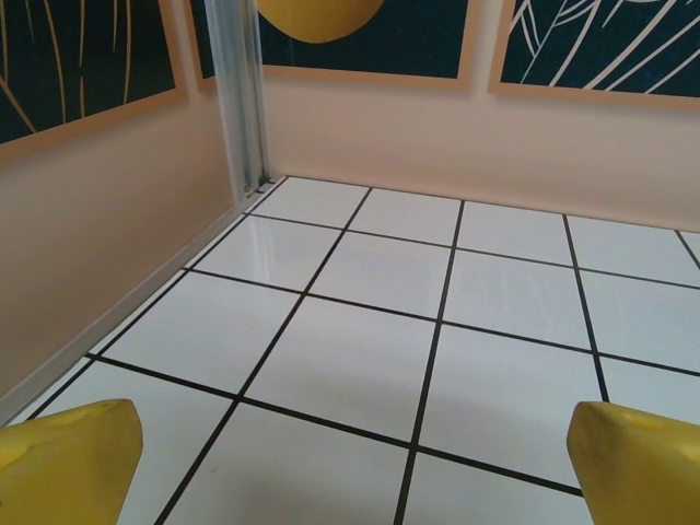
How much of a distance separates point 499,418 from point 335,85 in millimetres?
383

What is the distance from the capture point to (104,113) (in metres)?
0.337

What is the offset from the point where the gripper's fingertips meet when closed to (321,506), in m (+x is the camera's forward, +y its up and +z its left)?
(0.100, -0.075, 0.014)

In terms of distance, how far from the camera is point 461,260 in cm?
36.3

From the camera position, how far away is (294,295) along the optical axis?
321 millimetres

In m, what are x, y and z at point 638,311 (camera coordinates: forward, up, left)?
(0.310, -0.033, -0.210)

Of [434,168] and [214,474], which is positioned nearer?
[214,474]

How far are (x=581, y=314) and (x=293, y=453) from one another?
221mm

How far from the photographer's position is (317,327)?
0.292 m

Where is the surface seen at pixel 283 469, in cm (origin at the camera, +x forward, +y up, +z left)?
(20.8, -9.9, 3.1)

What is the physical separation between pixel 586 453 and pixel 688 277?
34.3cm

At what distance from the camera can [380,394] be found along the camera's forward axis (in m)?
0.246

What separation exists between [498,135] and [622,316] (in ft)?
0.755

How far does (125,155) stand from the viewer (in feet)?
1.186

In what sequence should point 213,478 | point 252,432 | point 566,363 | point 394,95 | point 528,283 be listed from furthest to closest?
point 394,95
point 528,283
point 566,363
point 252,432
point 213,478

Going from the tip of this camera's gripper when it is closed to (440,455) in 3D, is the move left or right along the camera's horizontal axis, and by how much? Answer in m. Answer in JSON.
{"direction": "right", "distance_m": 0.045}

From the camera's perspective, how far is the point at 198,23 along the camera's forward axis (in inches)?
16.71

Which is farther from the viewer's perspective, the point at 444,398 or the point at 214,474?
the point at 444,398

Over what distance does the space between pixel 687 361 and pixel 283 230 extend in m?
0.318

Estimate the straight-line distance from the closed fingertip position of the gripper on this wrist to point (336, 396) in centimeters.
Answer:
15.7

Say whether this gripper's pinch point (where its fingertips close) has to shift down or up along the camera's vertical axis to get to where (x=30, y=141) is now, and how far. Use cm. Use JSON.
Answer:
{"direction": "up", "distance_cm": 11.6}

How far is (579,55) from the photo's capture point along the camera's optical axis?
0.393 metres

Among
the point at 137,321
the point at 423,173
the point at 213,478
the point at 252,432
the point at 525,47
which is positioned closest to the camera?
the point at 213,478

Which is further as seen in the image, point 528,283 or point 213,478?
point 528,283

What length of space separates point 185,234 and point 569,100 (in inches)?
15.75

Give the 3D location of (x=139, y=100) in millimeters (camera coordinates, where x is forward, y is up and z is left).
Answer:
(370, 142, 180)

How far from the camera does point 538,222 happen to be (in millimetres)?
419
